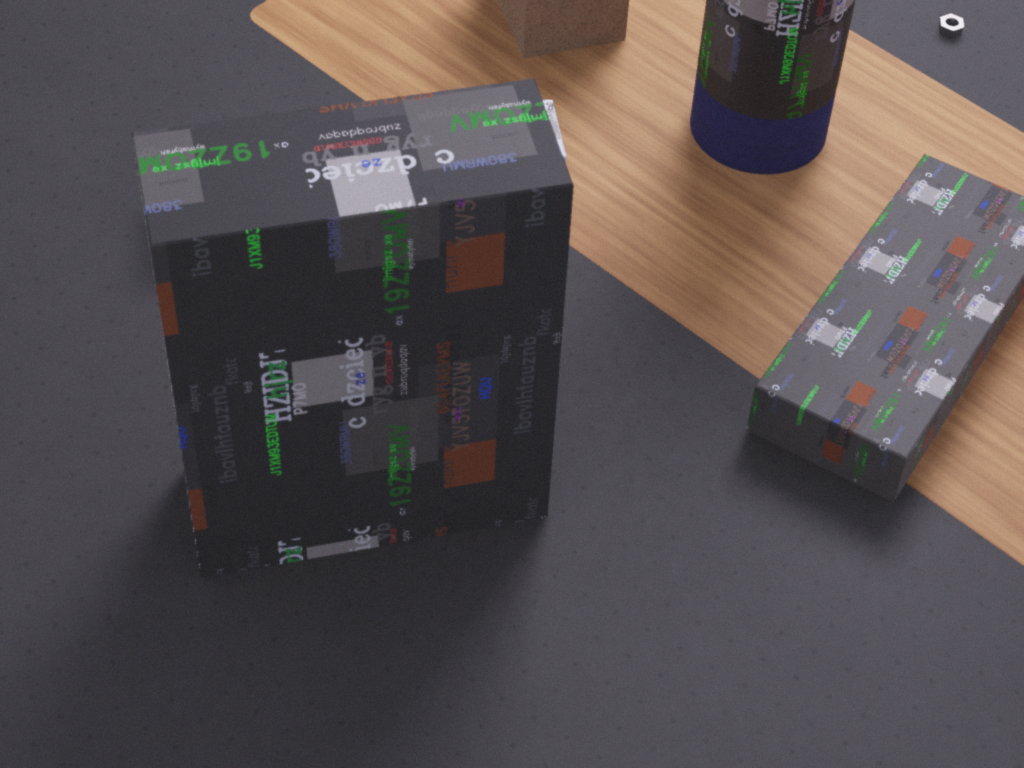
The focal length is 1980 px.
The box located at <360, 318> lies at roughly 78.2 cm from the camera.
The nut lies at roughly 115.5 cm from the camera.
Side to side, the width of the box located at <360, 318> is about 16.1 cm.
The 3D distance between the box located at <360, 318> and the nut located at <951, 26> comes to 52.2 cm.
